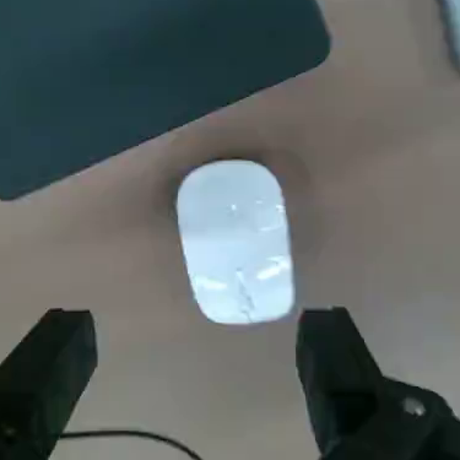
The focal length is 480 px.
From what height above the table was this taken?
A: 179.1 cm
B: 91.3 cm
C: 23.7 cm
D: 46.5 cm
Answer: C
